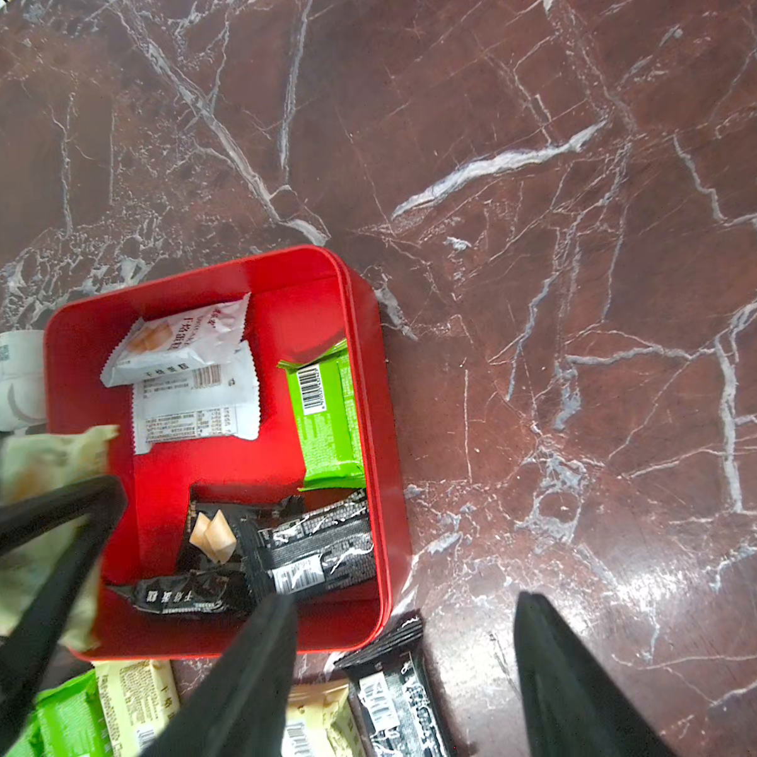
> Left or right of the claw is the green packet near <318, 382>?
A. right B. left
B
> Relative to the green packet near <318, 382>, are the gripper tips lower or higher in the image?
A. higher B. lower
B
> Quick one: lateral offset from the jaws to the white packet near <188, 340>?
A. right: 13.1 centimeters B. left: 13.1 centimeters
B
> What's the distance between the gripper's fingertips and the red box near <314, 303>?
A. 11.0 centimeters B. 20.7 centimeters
B
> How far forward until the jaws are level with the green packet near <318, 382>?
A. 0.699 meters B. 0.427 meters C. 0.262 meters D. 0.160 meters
D
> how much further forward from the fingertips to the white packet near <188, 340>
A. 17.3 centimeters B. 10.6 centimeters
A
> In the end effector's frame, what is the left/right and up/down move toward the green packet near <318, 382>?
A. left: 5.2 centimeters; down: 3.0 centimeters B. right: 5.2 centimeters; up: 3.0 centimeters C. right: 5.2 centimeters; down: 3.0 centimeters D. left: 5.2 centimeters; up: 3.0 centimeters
A
